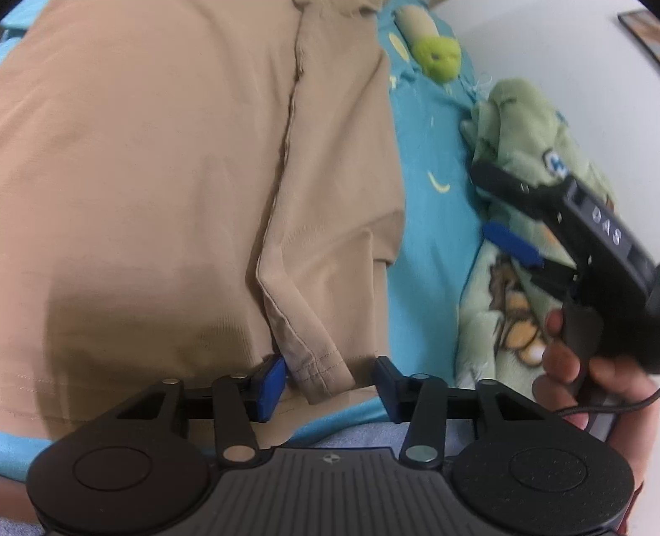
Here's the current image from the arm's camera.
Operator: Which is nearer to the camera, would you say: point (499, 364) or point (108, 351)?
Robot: point (108, 351)
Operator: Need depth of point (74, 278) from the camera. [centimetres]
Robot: 10 cm
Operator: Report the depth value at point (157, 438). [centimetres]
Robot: 6 cm
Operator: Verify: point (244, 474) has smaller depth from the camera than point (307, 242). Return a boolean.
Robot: true
